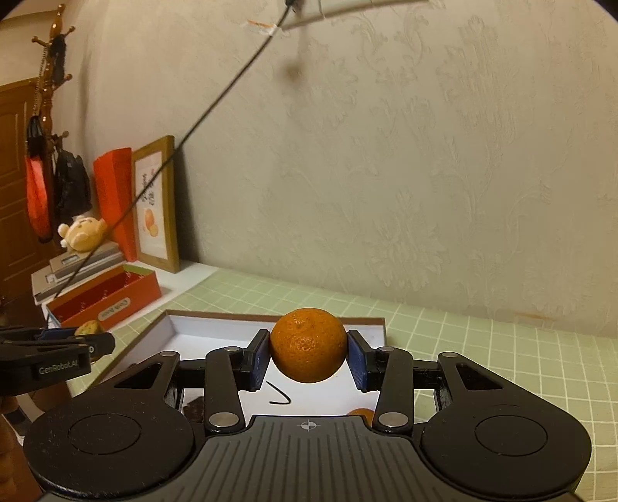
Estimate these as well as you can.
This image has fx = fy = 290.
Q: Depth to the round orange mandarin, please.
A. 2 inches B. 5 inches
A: B.
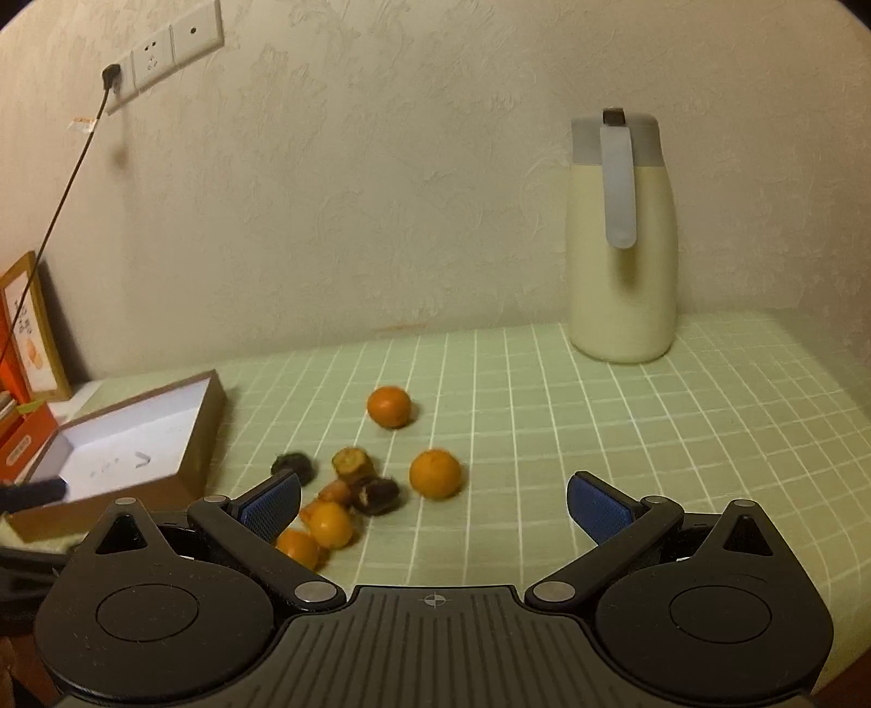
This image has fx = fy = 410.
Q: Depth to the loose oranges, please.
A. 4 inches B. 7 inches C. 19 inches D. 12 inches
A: D.
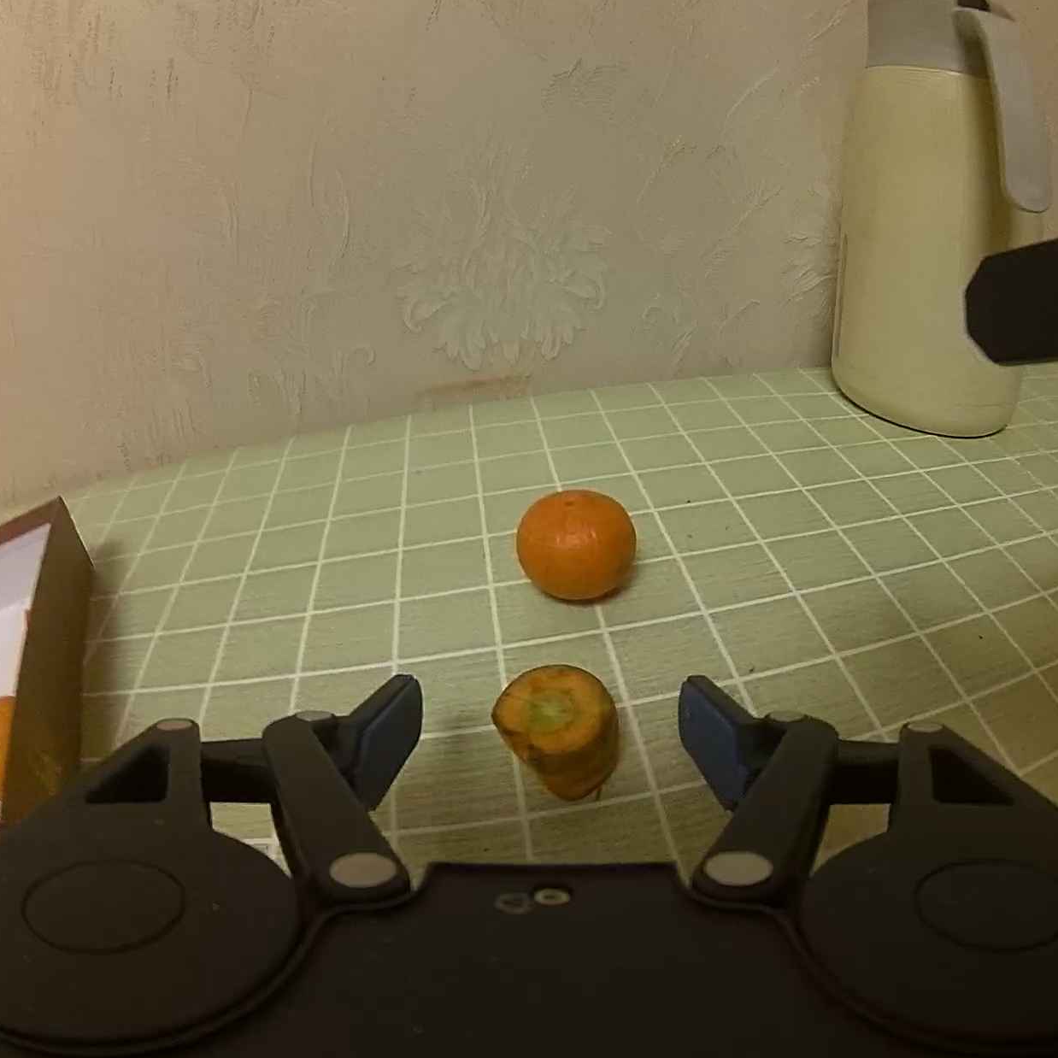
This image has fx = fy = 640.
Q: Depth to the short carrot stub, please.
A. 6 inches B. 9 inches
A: A.
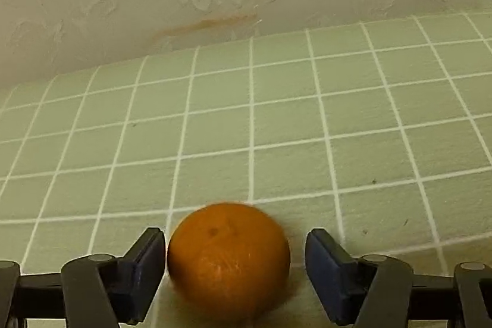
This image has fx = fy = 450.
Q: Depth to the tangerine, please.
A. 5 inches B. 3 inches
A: A.
